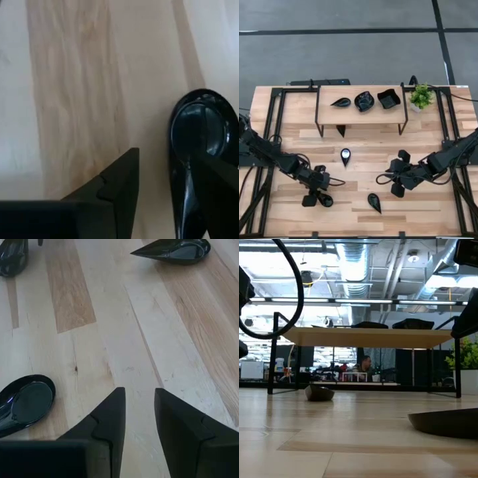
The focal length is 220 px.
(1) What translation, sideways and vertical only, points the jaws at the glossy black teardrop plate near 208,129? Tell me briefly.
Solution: Slide 2.5 cm right and 0.9 cm up.
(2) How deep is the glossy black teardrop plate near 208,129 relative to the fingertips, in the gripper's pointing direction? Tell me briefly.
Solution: 1.8 cm.
